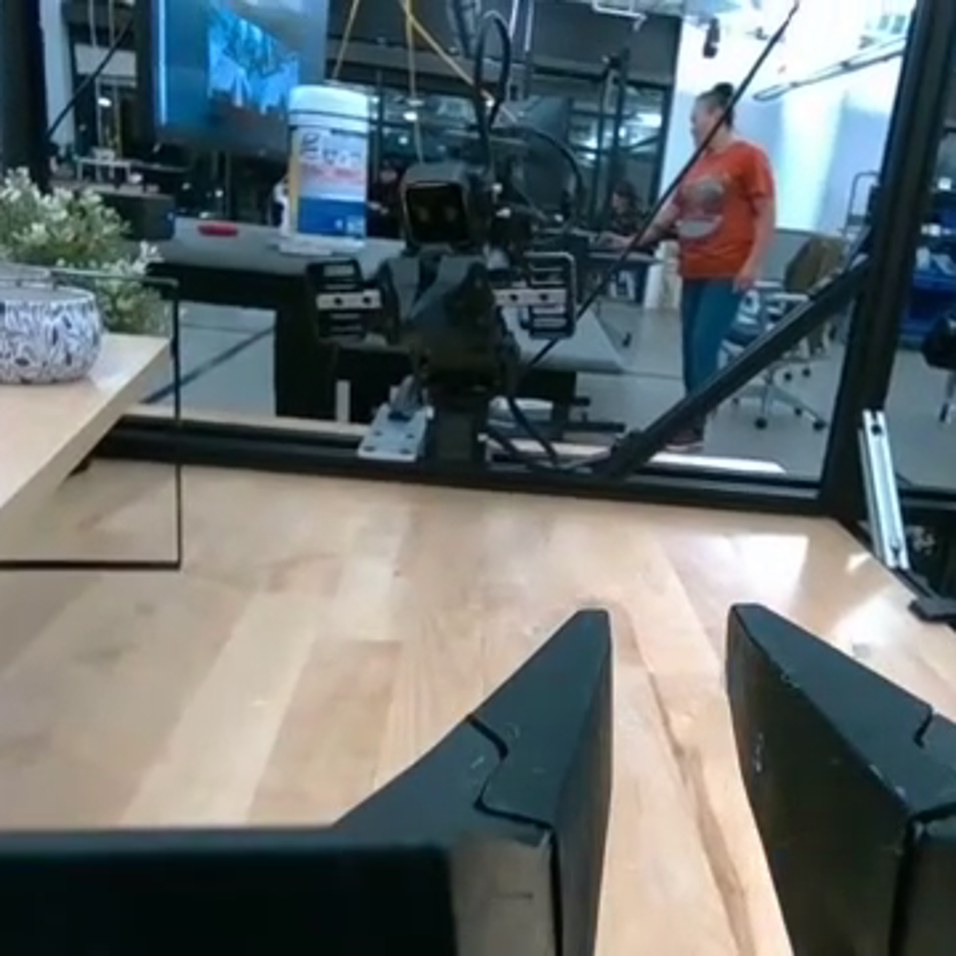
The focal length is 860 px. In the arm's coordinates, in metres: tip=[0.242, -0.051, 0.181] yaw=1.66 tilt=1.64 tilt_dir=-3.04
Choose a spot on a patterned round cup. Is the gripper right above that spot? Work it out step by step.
Patterned round cup: at (19, 333)
Going straight down, the gripper lands: below the picture
Gap right in the picture ≈ -0.245 m
Gap up in the picture ≈ 0.259 m
Picture right, in the arm's axes = (cos(yaw), sin(yaw)) = (cos(1.66), sin(1.66)) = (-0.089, 0.996)
Picture up, in the arm's axes = (-sin(yaw), cos(yaw)) = (-0.996, -0.089)
Move = gap right × picture right + gap up × picture up = -0.245 × (-0.089, 0.996) + 0.259 × (-0.996, -0.089) = (-0.236, -0.267) m
Target = tip + move = (0.242, -0.051) + (-0.236, -0.267) = (0.006, -0.318) m
Distance to move = √((-0.236)² + (-0.267)²) = 0.356 m
Lined up (within 0.02 m)? 0.356 ≥ 0.02, so no
